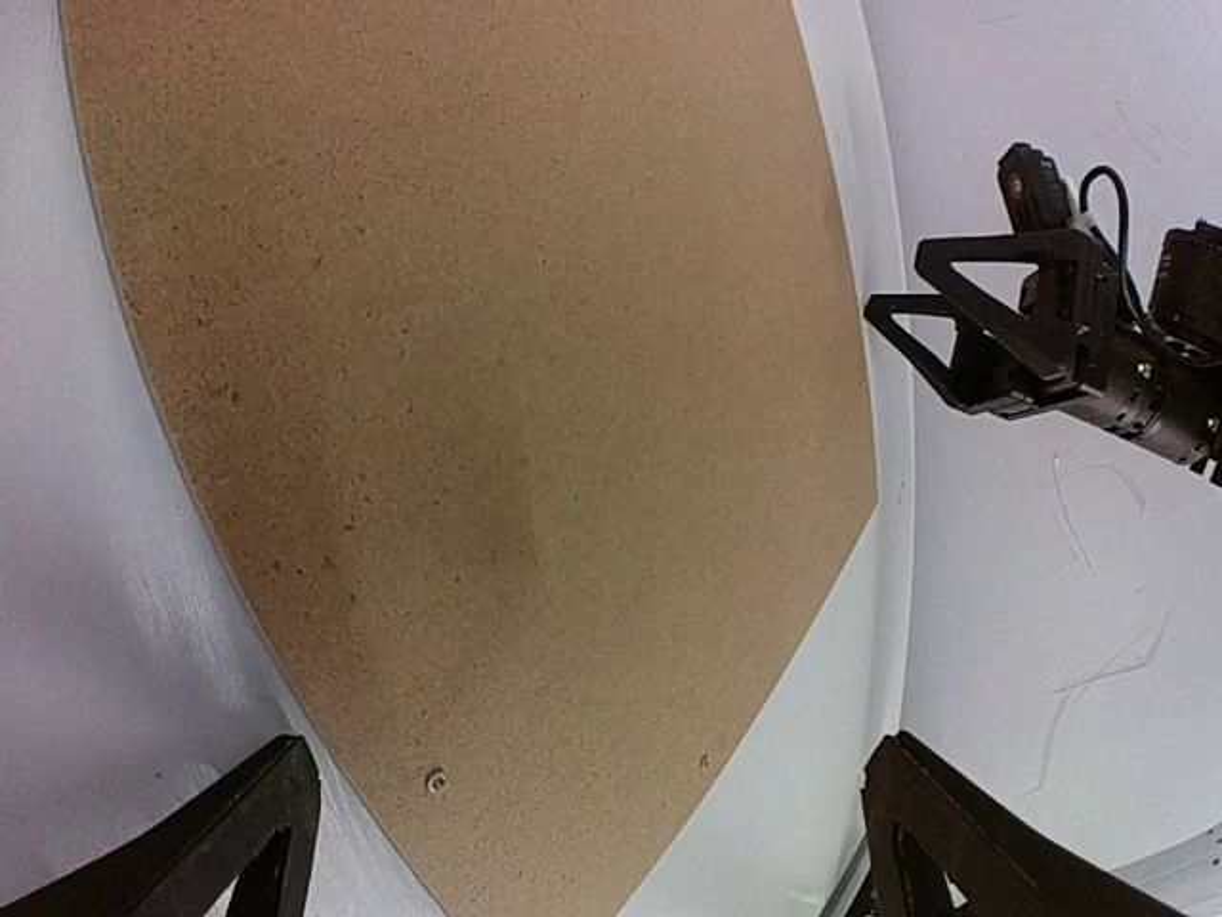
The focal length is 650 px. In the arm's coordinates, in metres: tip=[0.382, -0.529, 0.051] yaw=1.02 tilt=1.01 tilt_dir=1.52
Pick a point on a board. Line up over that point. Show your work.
Board: at (478, 383)
Spot straight below the gripper: (440, 722)
Error right in the image ~ 0.011 m
Error up in the image ~ 0.064 m
Image right, in the arm's axes = (cos(yaw), sin(yaw)) = (cos(1.02), sin(1.02)) = (0.523, 0.852)
Image up, in the arm's axes = (-sin(yaw), cos(yaw)) = (-0.852, 0.523)
Move = error right * image right + error up * image up = 0.011 * (0.523, 0.852) + 0.064 * (-0.852, 0.523) = (-0.049, 0.043) m
Target = tip + move = (0.382, -0.529) + (-0.049, 0.043) = (0.333, -0.486) m
Length of the move = sqrt((-0.049)**2 + 0.043**2) = 0.065 m
Lined up before the move (within 0.02 m)? 0.065 >= 0.02, so no
